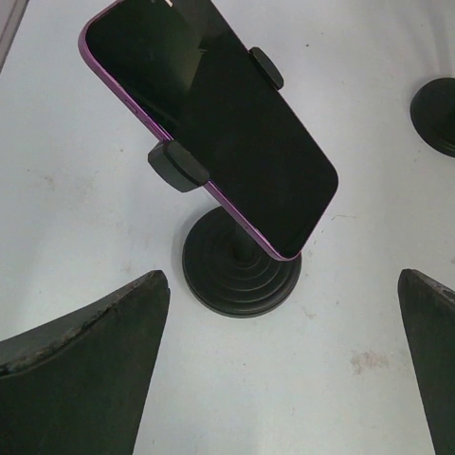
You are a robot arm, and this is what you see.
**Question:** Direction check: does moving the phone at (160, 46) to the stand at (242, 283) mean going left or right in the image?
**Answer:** right

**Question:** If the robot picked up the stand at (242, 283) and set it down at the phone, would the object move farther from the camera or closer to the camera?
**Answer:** closer

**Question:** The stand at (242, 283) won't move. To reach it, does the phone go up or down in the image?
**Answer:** down

